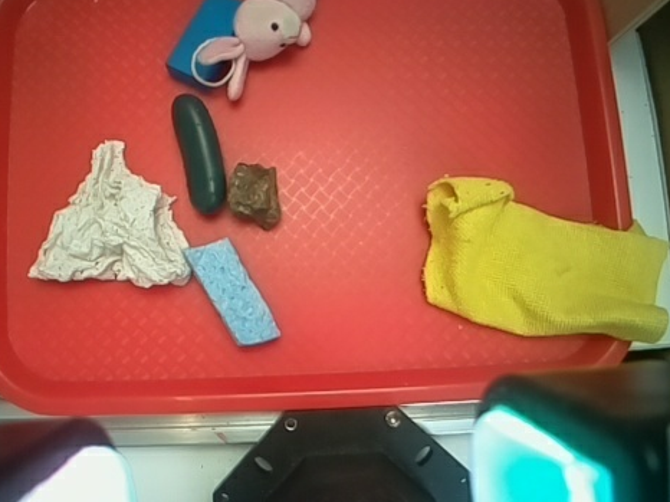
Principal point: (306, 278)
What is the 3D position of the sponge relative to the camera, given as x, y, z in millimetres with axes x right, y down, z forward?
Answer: (-43, 8, 277)
